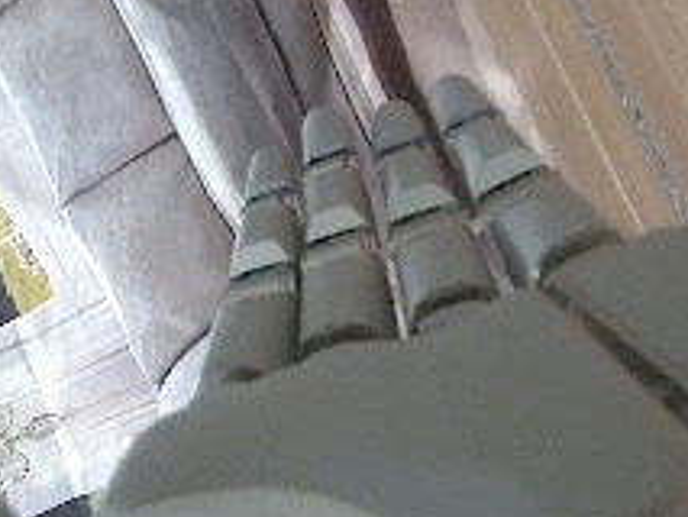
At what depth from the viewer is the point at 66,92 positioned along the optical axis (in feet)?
2.23

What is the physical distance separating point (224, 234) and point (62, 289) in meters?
0.19

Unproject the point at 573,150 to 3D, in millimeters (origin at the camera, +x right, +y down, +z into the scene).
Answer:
(175, -81, 584)

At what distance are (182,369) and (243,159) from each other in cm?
19.6

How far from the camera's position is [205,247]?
682 mm

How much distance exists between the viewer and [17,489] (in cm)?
78.4

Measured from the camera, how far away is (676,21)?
0.31 metres

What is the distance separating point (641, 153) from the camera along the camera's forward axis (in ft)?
1.41

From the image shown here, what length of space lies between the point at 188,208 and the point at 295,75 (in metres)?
0.15

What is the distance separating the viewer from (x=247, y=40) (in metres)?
0.67

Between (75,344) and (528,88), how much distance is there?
1.650 ft

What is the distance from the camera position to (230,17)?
2.166 ft

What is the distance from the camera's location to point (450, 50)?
2.254 feet

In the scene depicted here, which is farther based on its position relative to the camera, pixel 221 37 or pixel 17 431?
pixel 17 431

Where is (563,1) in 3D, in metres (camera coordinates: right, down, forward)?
(0.129, -0.143, 0.437)

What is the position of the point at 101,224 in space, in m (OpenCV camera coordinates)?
(-0.241, -0.032, 0.691)

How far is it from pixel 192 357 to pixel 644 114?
454 millimetres

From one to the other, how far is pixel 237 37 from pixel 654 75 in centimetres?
40.8

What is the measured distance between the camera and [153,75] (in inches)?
26.08
